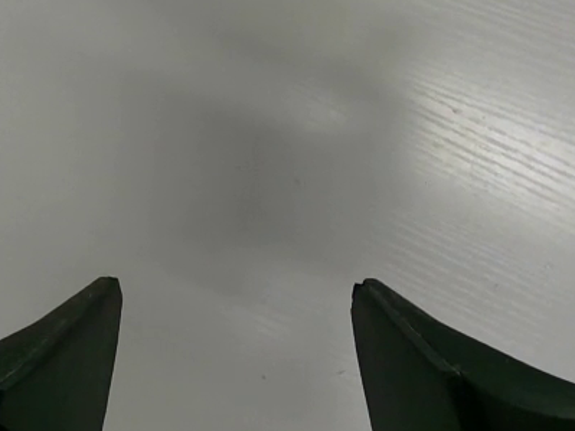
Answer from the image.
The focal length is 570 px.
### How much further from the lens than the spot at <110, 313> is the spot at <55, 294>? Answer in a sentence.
Compared with the spot at <110, 313>, the spot at <55, 294> is farther from the lens by 17.9 cm.

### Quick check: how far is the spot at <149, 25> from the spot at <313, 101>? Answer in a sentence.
A straight line from the spot at <149, 25> to the spot at <313, 101> would be 8.9 cm long.

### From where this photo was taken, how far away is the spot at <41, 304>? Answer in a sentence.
From where the picture was taken, the spot at <41, 304> is about 31.6 cm away.

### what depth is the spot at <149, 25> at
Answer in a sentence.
The estimated depth of the spot at <149, 25> from the camera is 27.2 cm.

